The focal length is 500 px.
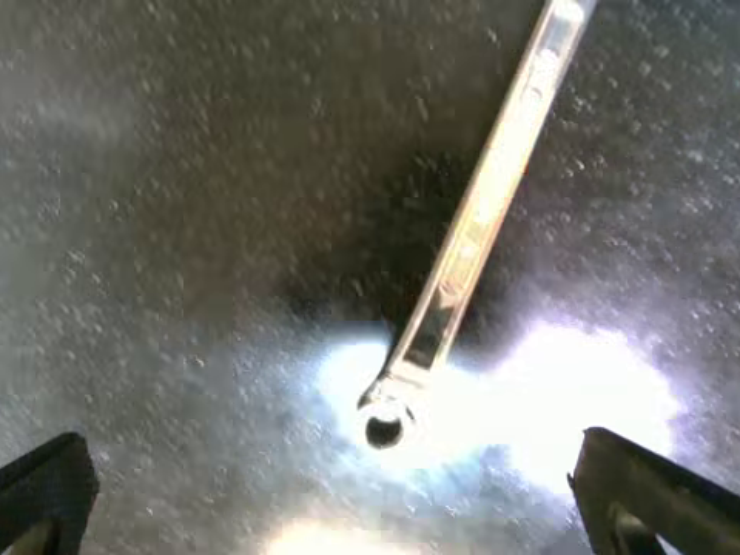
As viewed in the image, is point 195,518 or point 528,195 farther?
point 195,518

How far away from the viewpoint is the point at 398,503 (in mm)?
167

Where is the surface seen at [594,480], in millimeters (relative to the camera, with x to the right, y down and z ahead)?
(39, 35, 91)

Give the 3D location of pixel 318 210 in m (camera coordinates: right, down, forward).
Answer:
(-0.016, -0.021, 0.156)

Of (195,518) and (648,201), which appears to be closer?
(648,201)

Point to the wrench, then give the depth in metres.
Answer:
[470,255], 0.152 metres

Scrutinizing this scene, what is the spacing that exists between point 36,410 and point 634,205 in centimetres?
21.2

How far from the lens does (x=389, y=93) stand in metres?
0.149

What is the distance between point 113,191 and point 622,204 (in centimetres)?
15.8

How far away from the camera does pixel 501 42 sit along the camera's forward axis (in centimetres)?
14.5

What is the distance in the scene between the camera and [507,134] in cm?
14.7

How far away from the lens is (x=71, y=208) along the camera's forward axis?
0.162m

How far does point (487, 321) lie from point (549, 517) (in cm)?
6.6

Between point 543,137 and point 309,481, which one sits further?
point 309,481

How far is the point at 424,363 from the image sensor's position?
158 millimetres

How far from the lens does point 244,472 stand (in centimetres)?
17.0

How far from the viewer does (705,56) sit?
0.466 ft

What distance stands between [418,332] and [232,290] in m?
0.062
